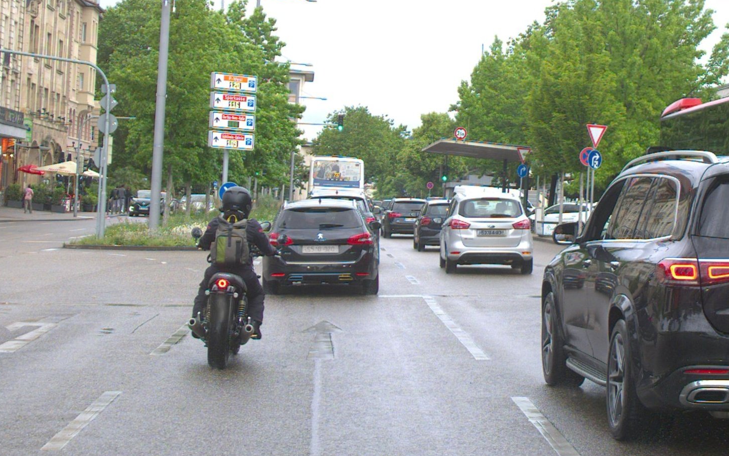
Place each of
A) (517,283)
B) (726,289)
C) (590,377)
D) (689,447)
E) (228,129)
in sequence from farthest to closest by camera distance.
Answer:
1. (228,129)
2. (517,283)
3. (590,377)
4. (689,447)
5. (726,289)

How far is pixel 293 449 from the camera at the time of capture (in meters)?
10.4

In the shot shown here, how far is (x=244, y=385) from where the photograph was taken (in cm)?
1385

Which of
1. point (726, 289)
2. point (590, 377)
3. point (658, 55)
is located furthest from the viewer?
point (658, 55)

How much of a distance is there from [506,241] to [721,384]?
76.0 ft

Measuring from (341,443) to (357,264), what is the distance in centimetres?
1466

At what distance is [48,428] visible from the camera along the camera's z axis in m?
11.1

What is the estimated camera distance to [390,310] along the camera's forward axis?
2242 cm

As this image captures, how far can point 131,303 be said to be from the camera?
23.7 m

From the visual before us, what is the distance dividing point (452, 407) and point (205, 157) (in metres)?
42.0

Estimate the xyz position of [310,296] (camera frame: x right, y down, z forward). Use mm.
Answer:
(-801, 1011, 25574)

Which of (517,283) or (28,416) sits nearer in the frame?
(28,416)

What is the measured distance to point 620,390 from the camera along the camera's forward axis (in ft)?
36.8

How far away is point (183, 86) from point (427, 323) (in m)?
32.3

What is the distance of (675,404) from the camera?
373 inches

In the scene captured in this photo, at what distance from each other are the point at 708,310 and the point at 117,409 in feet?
15.6

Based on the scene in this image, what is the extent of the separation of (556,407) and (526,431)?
1.34 meters

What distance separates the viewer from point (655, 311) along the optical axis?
9.85 meters

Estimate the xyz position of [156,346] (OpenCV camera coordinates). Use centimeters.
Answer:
(-204, 115, 1694)

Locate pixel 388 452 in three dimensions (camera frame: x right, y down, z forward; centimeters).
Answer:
(14, 133, 1024)

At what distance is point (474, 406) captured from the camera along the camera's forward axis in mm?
12669

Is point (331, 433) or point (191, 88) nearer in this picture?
point (331, 433)

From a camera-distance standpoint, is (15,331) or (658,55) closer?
(15,331)
